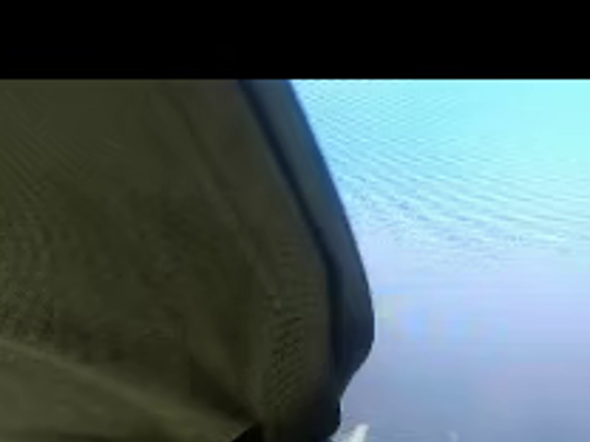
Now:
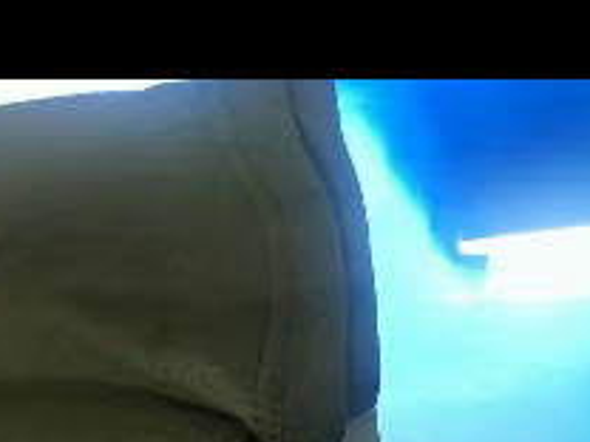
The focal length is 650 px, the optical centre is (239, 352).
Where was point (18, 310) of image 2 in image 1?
out of view
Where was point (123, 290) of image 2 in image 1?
out of view
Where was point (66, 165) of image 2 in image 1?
out of view
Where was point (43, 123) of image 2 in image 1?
out of view
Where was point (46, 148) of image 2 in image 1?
out of view
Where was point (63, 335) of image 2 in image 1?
out of view
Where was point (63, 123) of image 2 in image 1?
out of view
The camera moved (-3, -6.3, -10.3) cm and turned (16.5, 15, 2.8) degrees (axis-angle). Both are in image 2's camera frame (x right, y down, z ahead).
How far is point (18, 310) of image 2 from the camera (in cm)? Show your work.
In image 1: out of view, so can't triangulate
Depth ≈ 19.1 cm
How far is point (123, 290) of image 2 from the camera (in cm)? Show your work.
In image 1: out of view, so can't triangulate
Depth ≈ 18.3 cm
